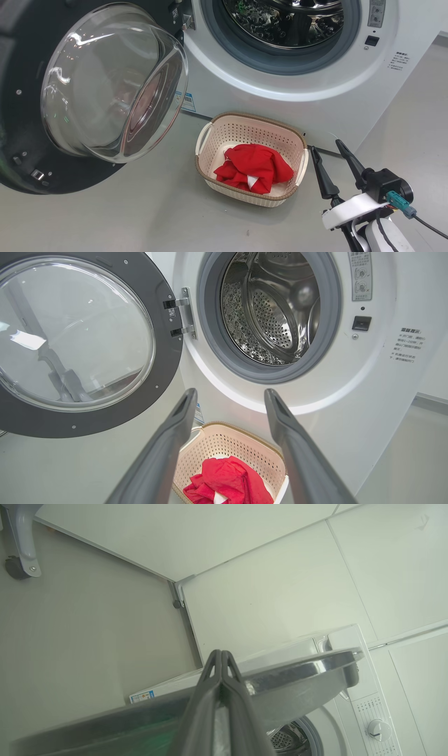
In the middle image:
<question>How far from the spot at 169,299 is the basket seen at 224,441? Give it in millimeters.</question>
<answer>Around 432mm, point to point.</answer>
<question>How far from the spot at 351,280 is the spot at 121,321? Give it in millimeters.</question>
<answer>Around 400mm, point to point.</answer>
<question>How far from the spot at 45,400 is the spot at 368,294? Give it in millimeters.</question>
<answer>Around 550mm, point to point.</answer>
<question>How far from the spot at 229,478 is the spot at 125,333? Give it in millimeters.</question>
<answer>Around 378mm, point to point.</answer>
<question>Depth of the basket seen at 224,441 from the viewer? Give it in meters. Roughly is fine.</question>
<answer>The depth is 0.55m.</answer>
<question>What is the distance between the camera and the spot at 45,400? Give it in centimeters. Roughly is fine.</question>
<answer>It's about 30cm away.</answer>
